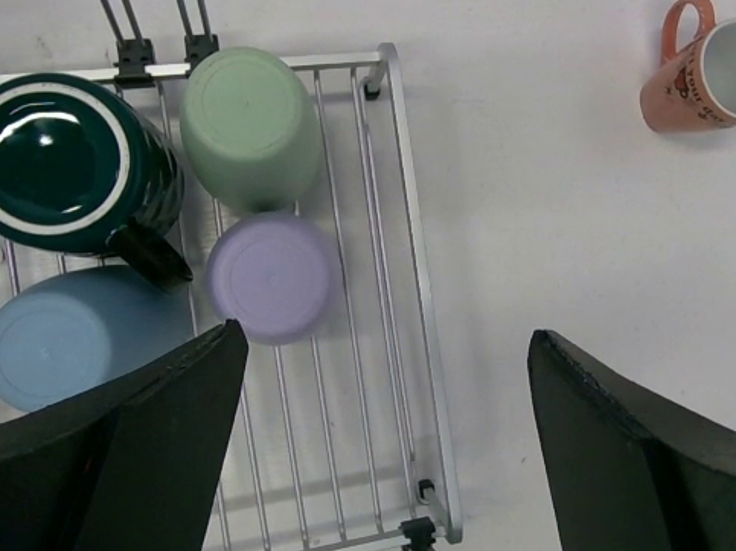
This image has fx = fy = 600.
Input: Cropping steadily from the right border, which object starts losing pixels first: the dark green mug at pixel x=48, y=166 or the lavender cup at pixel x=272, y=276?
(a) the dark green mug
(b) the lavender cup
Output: (b) the lavender cup
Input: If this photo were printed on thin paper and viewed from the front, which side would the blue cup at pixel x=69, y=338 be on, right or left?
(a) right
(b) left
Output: (b) left
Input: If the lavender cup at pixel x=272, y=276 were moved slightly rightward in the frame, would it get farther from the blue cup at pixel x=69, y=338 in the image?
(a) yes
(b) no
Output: (a) yes
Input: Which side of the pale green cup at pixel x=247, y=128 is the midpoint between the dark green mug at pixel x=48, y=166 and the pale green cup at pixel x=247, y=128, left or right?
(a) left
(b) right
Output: (a) left
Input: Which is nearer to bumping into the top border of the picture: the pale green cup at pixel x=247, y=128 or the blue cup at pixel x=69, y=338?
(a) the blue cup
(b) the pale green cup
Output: (b) the pale green cup
